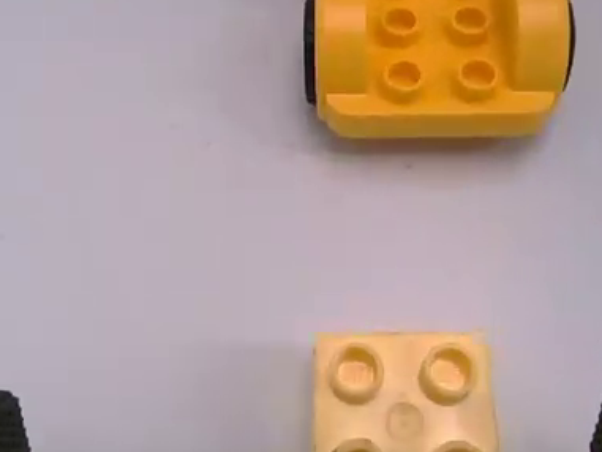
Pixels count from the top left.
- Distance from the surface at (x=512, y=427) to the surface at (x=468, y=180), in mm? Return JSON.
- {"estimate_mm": 57}
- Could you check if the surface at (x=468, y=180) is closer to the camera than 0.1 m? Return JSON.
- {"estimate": false}
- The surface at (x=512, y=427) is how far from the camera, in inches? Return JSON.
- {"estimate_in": 4.9}
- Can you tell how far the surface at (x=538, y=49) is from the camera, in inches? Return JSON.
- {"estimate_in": 5.1}
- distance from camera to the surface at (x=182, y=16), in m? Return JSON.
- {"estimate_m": 0.178}
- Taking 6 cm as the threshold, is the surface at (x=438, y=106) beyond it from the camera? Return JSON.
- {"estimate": true}
